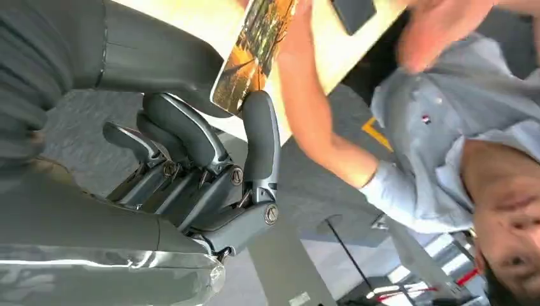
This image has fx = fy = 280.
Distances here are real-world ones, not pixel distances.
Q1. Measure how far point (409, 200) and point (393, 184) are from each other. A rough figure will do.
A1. 4 cm

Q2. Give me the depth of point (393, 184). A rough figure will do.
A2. 46 cm

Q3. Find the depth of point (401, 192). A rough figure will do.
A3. 46 cm

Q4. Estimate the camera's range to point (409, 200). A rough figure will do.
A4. 46 cm

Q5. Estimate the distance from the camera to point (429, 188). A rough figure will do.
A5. 45 cm

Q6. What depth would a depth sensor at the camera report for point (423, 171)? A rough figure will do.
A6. 46 cm

